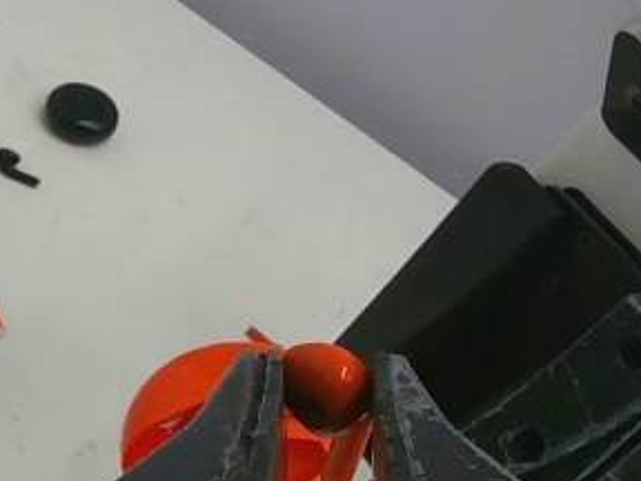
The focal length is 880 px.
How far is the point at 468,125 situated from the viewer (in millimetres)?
758

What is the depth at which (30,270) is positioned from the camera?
0.505m

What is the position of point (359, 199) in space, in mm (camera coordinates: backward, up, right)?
(-690, 32, 31)

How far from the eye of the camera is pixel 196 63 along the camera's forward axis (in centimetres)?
71.4

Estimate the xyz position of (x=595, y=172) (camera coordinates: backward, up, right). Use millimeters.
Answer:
(-229, 18, 72)

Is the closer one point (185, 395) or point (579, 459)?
point (185, 395)

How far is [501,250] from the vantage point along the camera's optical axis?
0.713ft

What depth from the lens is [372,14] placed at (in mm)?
744

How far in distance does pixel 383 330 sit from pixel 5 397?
0.959ft

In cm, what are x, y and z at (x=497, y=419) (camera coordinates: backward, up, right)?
(-20.5, -4.2, 4.2)

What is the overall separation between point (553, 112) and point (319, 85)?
0.685 ft

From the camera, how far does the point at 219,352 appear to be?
18.7 centimetres

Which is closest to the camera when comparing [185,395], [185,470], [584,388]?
[185,470]

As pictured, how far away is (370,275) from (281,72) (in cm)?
25.4

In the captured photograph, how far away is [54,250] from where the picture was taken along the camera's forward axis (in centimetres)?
52.3

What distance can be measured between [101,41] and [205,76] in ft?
0.279

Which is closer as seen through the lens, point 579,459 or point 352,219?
point 579,459

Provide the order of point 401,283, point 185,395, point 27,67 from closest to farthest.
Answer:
1. point 185,395
2. point 401,283
3. point 27,67

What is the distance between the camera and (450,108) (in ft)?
2.481

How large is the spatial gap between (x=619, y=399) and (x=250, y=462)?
12.5cm

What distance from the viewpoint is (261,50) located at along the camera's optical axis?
79.9 centimetres

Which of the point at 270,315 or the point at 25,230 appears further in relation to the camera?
the point at 270,315

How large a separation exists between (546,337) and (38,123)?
1.482ft
